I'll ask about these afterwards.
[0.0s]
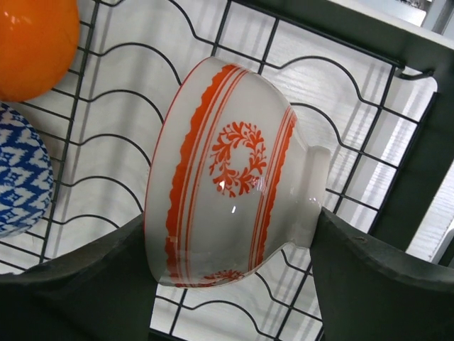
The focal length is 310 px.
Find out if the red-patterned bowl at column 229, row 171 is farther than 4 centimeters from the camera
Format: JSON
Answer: {"answer": true}
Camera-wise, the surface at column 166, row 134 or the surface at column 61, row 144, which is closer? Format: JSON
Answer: {"answer": "surface at column 166, row 134"}
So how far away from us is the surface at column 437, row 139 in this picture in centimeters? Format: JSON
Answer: {"answer_cm": 19.8}
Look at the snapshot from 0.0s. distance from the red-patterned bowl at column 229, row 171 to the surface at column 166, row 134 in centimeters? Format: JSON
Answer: {"answer_cm": 2.3}
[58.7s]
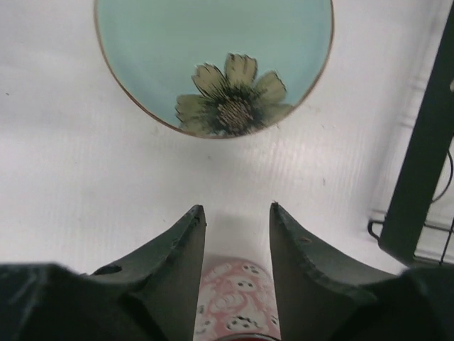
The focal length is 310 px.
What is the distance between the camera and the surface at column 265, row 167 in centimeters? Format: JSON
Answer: {"answer_cm": 29.6}
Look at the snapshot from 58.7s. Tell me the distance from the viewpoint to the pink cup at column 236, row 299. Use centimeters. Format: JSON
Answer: {"answer_cm": 23.0}
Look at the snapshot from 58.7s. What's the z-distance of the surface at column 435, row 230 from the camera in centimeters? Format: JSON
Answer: {"answer_cm": 30.9}
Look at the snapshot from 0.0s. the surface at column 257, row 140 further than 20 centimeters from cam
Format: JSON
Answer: {"answer": false}
